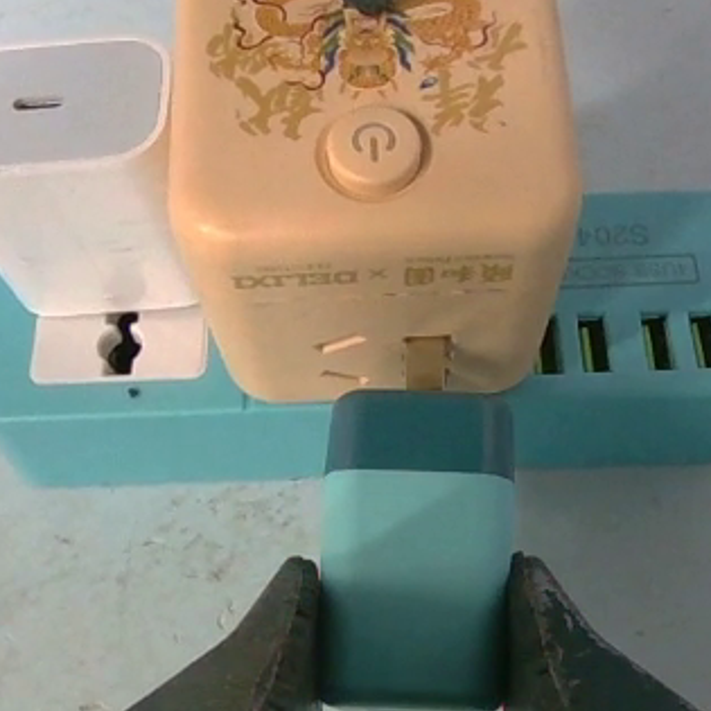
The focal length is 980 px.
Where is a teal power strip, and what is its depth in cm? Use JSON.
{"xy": [660, 355], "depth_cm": 18.6}
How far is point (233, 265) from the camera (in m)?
0.128
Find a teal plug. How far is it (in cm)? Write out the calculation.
Position in the image: (420, 461)
Edges: (321, 550), (511, 556)
Size in pixels = sqrt((511 - 321)^2 + (556 - 550)^2) = 190 px
Physical size ≈ 2.5 cm
Distance from the camera = focal length * physical size / size in pixels = 980 * 2.5 / 190 = 12.9 cm
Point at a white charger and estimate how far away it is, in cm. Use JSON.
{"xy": [34, 136], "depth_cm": 15.1}
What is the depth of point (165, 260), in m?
0.169
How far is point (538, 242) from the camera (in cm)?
12.8
